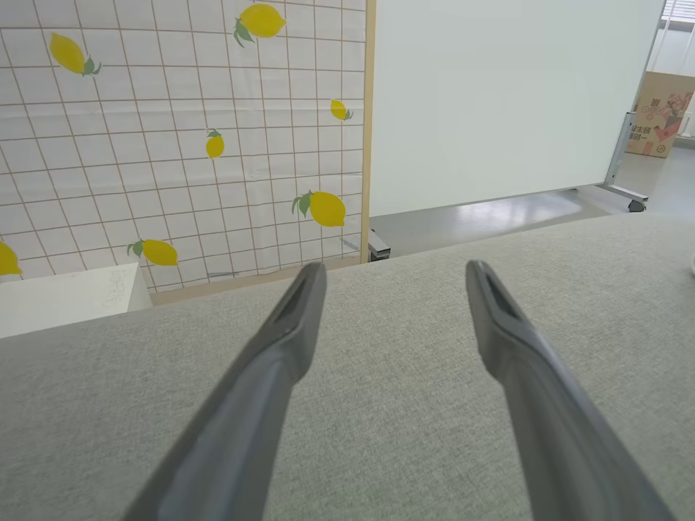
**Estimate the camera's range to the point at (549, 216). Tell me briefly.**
About 48.4 inches from the camera.

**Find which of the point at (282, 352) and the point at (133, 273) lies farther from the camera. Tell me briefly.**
It would be the point at (133, 273).

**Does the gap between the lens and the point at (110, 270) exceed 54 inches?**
No.

